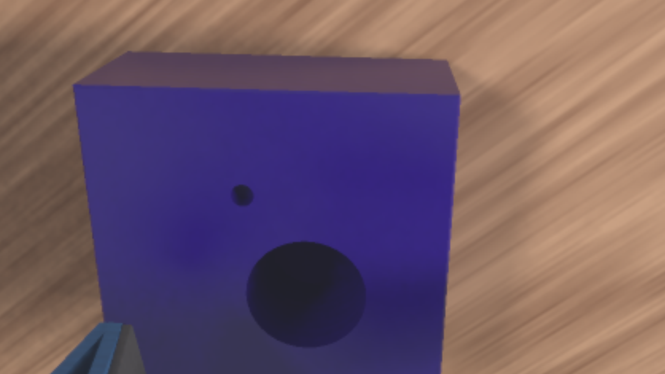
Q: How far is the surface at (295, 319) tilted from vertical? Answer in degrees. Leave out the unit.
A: 0
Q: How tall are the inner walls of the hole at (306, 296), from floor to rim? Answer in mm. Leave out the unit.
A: 29
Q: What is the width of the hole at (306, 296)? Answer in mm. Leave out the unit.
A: 24
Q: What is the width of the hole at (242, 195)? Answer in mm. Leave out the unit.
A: 4
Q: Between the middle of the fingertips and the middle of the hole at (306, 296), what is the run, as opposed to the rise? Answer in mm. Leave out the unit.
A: 21
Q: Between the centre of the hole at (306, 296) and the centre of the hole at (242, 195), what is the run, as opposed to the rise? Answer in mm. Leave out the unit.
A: 24
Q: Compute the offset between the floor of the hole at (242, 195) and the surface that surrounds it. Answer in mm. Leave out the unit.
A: 4
